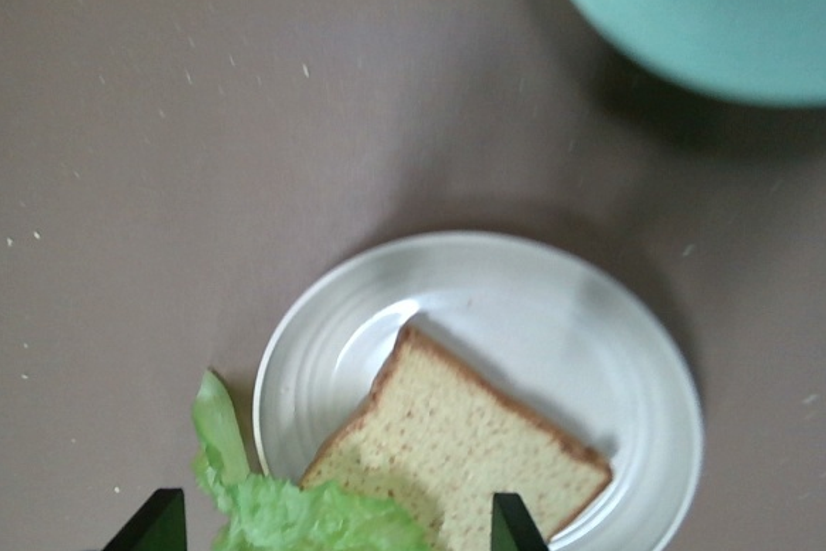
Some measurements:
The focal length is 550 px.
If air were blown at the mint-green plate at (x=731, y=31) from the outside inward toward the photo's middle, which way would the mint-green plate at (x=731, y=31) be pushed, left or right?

Left.

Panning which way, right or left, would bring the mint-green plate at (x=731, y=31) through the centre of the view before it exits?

Right.

